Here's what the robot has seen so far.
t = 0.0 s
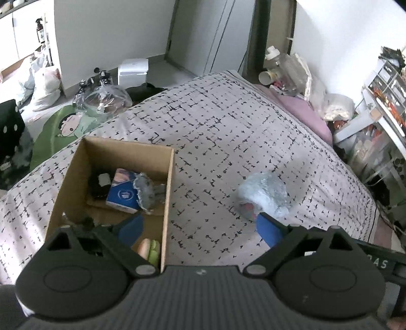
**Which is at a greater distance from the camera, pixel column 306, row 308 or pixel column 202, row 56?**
pixel column 202, row 56

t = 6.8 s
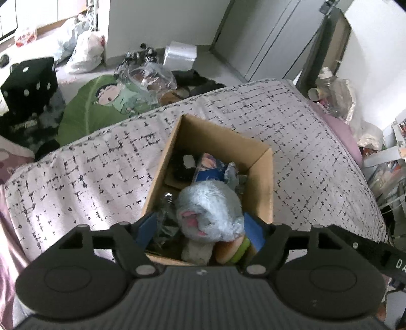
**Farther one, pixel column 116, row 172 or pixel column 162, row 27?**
pixel column 162, row 27

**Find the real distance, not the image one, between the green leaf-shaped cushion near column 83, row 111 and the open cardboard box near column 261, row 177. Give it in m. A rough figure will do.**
0.94

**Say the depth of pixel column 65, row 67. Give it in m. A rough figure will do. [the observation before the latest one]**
0.84

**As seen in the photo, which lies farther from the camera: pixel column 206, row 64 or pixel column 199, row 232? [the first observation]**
pixel column 206, row 64

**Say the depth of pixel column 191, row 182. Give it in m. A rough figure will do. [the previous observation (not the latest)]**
0.36

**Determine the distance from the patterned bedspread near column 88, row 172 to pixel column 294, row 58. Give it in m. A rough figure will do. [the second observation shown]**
1.27

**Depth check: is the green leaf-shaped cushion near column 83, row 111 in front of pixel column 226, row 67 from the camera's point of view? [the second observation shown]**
Yes.

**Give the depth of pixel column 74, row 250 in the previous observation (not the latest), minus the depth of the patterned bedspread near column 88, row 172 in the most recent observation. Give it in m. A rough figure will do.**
-0.21

